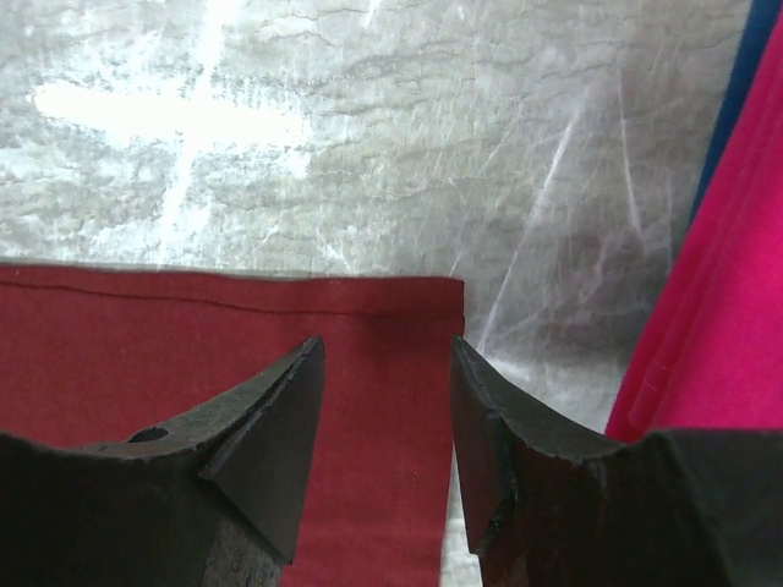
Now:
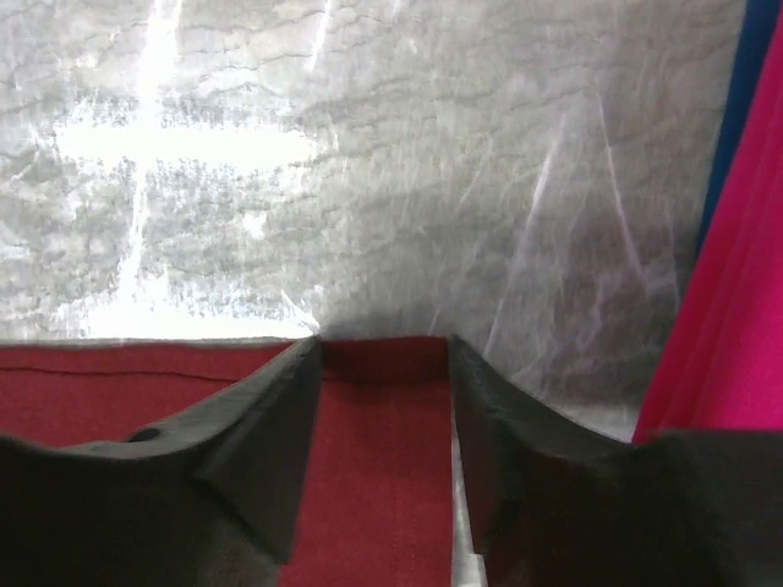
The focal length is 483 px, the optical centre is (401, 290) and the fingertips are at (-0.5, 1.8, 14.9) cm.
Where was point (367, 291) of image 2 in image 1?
[396, 235]
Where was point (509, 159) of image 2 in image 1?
[535, 123]
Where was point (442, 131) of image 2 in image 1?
[478, 92]
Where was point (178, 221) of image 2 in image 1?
[226, 156]
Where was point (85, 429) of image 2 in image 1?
[114, 351]
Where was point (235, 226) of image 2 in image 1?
[280, 165]
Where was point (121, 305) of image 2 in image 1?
[162, 232]
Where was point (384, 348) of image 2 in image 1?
[406, 288]
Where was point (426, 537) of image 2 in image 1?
[427, 468]
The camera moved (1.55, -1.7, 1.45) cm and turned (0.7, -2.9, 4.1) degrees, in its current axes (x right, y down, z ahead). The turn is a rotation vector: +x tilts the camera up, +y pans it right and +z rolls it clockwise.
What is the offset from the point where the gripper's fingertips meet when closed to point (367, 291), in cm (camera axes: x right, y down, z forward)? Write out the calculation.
Same point in image 1: (396, 235)
Lens distortion: small
Without the rotation = (396, 235) rotated by (-0.7, 2.9, -4.1) degrees = (417, 241)
Parallax in x = 417 - 367 = 50 px
Pixels from centre = 417 - 401 = 16 px
Depth = (focal length × move right - pixels from centre × move ahead) / parallax = (483 × 1.55 - 16 × 1.45) / 50 = (748.65 - 23.2) / 50 = 725.45 / 50 = 14.5 cm
Right of the camera = (x - centre x) × depth / focal length = (367 - 401) × 14.5 / 483 = -1.0 cm
Down from the camera = (y - centre y) × depth / focal length = (291 - 290) × 14.5 / 483 = 0.0 cm
From the fingertips = (right, down, depth) - fingertips = (-1.0, 0.0, 14.5) - (-0.5, 1.8, 14.9) = (-0.5, -1.8, -0.4) cm
Between the fingers? maybe
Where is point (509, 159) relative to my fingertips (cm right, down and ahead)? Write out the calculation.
Same point in image 1: (535, 123)
Lens distortion: small
Without the rotation = (535, 123) rotated by (-0.7, 2.9, -4.1) degrees = (549, 117)
Parallax in y = 117 - 159 = -42 px
Pixels from centre = 117 - 290 = -173 px
Depth = (focal length × move down - pixels from centre × move ahead) / parallax = (483 × (-1.7) - (-173) × 1.45) / (-42) = (-821.1 - (-250.85)) / (-42) = -570.25 / (-42) = 13.6 cm
Right of the camera = (x - centre x) × depth / focal length = (509 - 401) × 13.6 / 483 = 3.0 cm
Down from the camera = (y - centre y) × depth / focal length = (159 - 290) × 13.6 / 483 = -3.7 cm
From the fingertips = (right, down, depth) - fingertips = (3.0, -3.7, 13.6) - (-0.5, 1.8, 14.9) = (3.5, -5.5, -1.3) cm
Between the fingers? no
